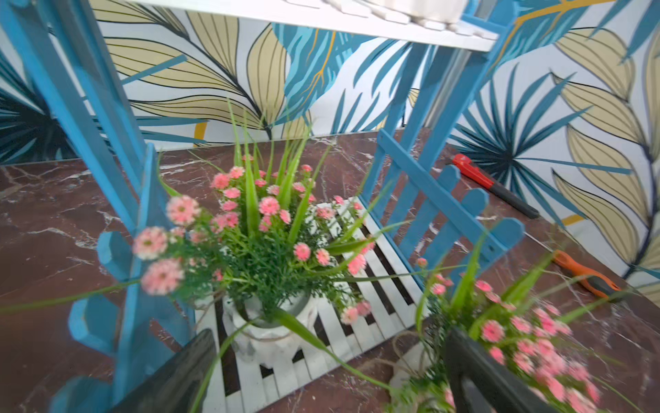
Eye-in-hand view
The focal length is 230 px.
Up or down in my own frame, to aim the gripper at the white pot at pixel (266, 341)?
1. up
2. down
2. down
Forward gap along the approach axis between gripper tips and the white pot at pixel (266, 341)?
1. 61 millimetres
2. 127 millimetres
1. 61 millimetres
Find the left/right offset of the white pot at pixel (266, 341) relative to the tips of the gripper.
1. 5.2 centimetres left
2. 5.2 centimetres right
1. 5.2 centimetres left
